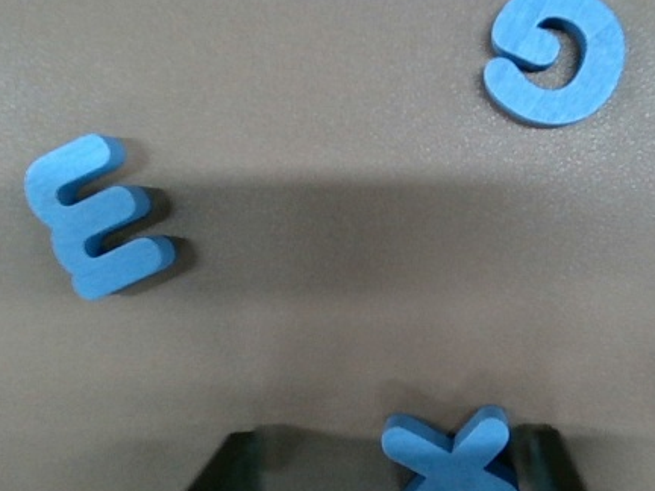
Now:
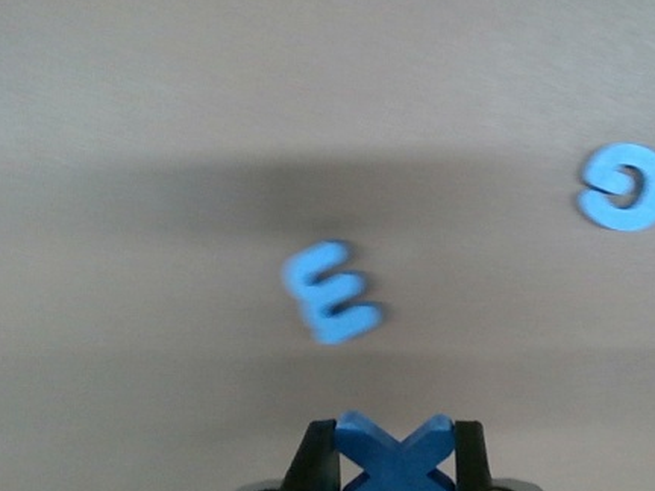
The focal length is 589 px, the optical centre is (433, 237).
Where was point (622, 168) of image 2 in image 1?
[546, 24]
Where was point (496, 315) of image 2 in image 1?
[356, 260]
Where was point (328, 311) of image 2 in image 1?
[94, 247]
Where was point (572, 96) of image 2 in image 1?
out of view
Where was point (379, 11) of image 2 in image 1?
out of view
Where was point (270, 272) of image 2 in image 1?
[9, 184]
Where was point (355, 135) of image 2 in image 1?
out of view
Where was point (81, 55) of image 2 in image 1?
out of view
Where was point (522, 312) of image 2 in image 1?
[396, 256]
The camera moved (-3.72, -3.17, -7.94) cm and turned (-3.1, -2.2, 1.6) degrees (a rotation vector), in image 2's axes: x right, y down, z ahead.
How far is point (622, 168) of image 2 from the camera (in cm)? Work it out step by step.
Match in image 1: (546, 24)
Lens distortion: small
With the camera's turn undone = (546, 24) rotated by (3.1, 2.2, -1.6) degrees = (566, -18)
Shift in y = -18 - 168 = -186 px
Pixels from centre = -18 - 237 = -255 px
Depth = (focal length * move down - pixels from centre * move ahead) / shift = (589 * (-3.17) - (-255) * (-7.94)) / (-186) = (-1867.13 - 2024.7) / (-186) = -3891.83 / (-186) = 20.9 cm
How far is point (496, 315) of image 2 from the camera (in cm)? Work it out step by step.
Match in image 1: (356, 260)
Lens distortion: small
With the camera's turn undone = (356, 260) rotated by (3.1, 2.2, -1.6) degrees = (379, 230)
Shift in x = 379 - 496 = -117 px
Pixels from centre = 379 - 433 = -54 px
Depth = (focal length * move right - pixels from centre * move ahead) / shift = (589 * (-3.72) - (-54) * (-7.94)) / (-117) = (-2191.08 - 428.76) / (-117) = -2619.84 / (-117) = 22.4 cm
